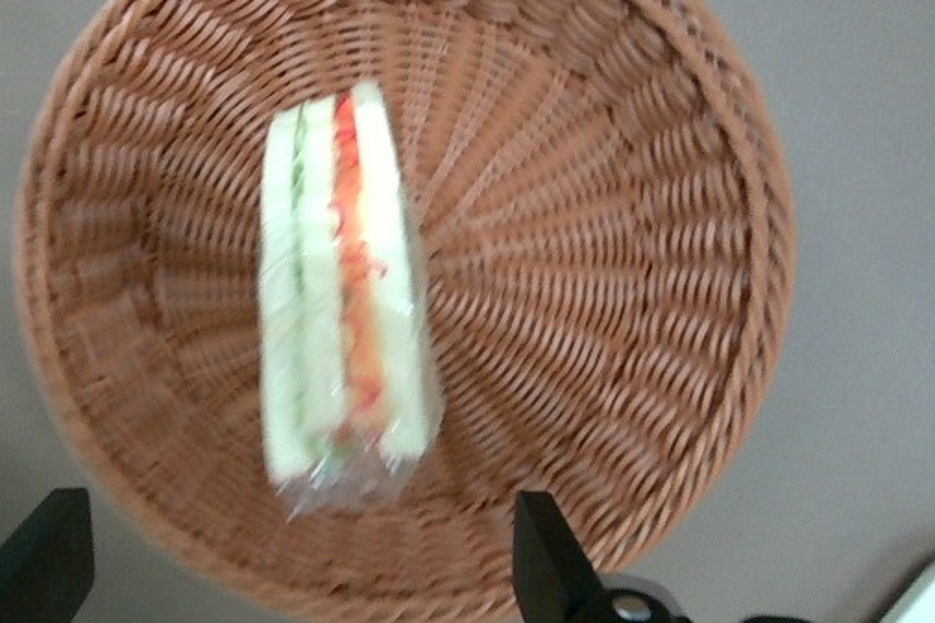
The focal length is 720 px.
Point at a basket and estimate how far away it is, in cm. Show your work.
Position in the image: (597, 189)
Endpoints: (49, 393), (762, 99)
Apparent size = sqrt((762 - 49)^2 + (393 - 99)^2) = 771 px
Real size: about 29.1 cm
Distance from the camera = focal length * real size / apparent size = 720 * 29.1 / 771 = 27.2 cm
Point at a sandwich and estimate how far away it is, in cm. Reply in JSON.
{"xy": [342, 300], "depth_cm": 22.7}
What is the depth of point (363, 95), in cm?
27.6
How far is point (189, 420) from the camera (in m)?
0.324
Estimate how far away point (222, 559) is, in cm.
29.8
